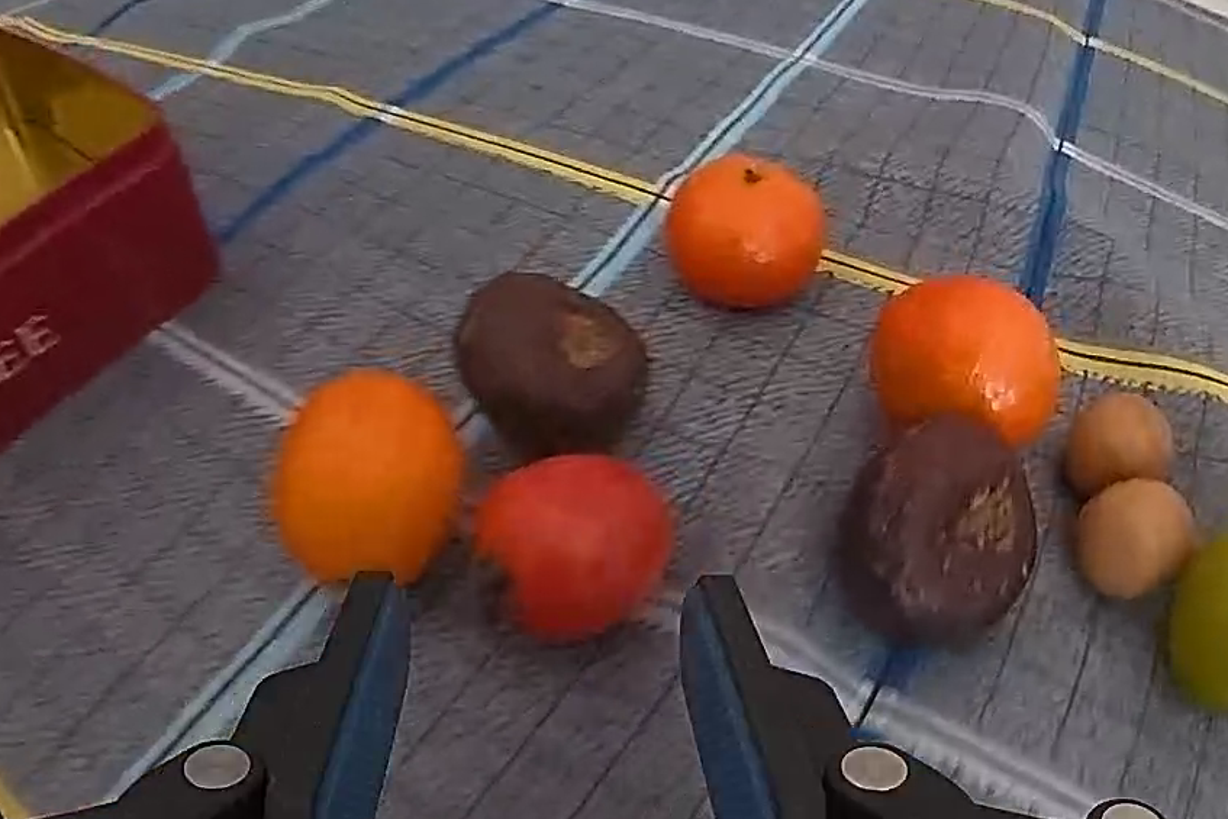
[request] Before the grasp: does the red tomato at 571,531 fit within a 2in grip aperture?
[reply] Yes
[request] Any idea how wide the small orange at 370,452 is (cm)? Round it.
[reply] Roughly 3cm
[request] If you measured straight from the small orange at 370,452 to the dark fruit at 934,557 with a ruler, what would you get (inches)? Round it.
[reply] Roughly 4in
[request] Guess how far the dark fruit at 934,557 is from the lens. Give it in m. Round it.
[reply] Roughly 0.14m
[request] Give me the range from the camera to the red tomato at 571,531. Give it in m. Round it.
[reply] Roughly 0.14m
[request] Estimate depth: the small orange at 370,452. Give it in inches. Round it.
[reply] Roughly 6in
